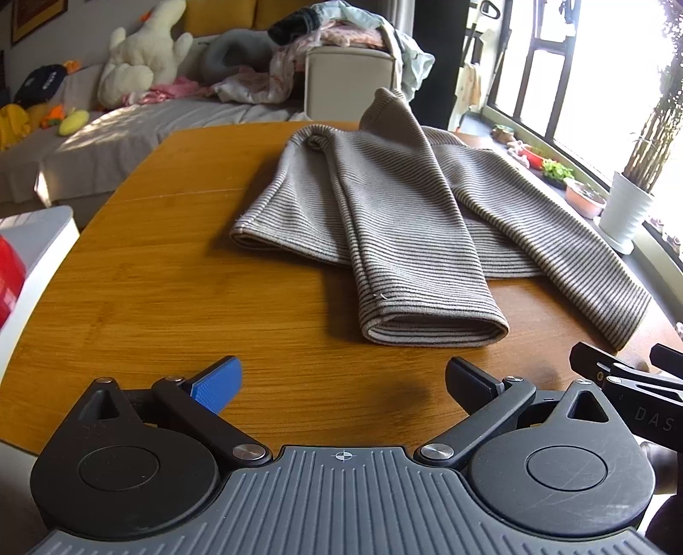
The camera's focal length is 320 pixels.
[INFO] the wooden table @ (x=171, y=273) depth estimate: 0.206 metres
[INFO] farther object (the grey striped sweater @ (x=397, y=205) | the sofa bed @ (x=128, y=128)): the sofa bed
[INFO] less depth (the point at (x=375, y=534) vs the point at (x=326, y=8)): the point at (x=375, y=534)
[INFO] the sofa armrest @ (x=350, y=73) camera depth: 0.724 metres
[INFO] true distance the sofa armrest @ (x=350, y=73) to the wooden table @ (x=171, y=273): 0.772 metres
